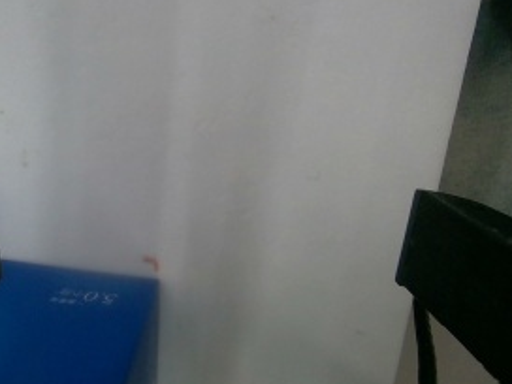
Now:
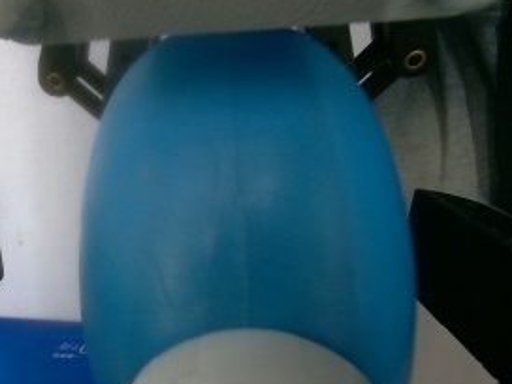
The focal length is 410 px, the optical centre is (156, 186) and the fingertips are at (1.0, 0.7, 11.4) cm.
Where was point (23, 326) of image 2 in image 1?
[19, 270]
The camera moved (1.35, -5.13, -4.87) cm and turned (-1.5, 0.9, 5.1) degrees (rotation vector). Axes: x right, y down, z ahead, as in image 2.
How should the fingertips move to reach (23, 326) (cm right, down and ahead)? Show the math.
In image 1: (19, 270)
Lens distortion: small
Without the rotation = (19, 270) rotated by (1.5, -0.9, -5.1) degrees = (20, 271)
Parallax in y = 271 − 326 = -55 px
Pixels from centre = 271 − 186 = 85 px
Depth = (focal length × move down − pixels from centre × move ahead) / parallax = (410 × (-5.13) − 85 × (-4.87)) / (-55) = (-2103.3 − (-413.95)) / (-55) = -1689.35 / (-55) = 30.7 cm
Right of the camera = (x − centre x) × depth / focal length = (23 − 156) × 30.7 / 410 = -10.0 cm
Down from the camera = (y − centre y) × depth / focal length = (326 − 186) × 30.7 / 410 = 10.5 cm
From the fingertips = (right, down, depth) − fingertips = (-10.0, 10.5, 30.7) − (1.0, 0.7, 11.4) = (-11.0, 9.8, 19.3) cm
Between the fingers? no
